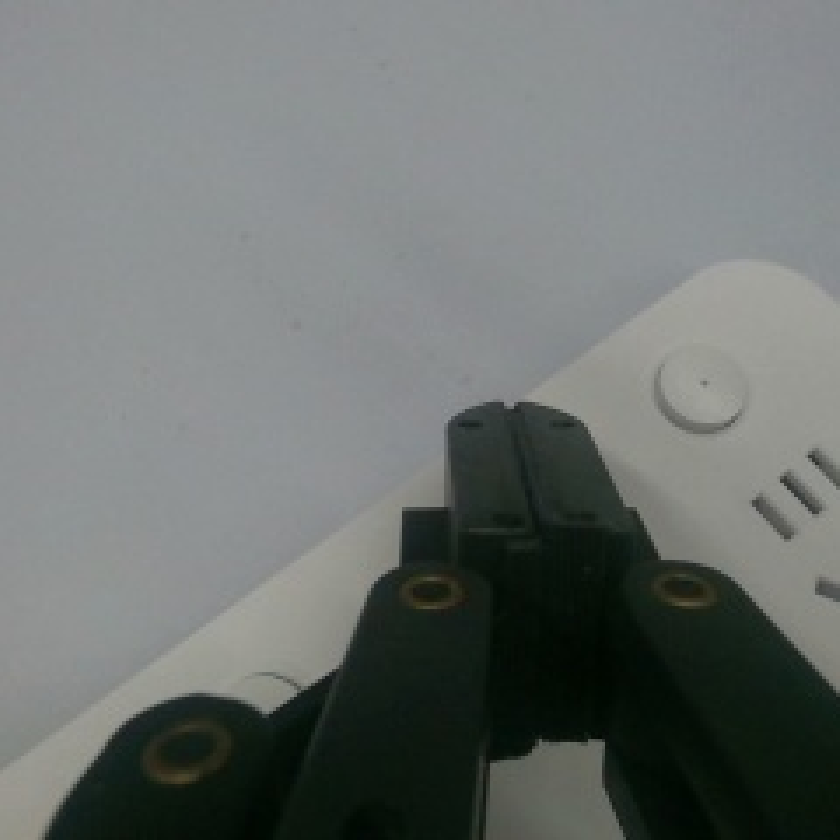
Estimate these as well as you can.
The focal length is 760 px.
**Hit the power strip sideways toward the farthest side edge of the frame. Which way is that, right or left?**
left

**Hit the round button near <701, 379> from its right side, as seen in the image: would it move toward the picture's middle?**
yes

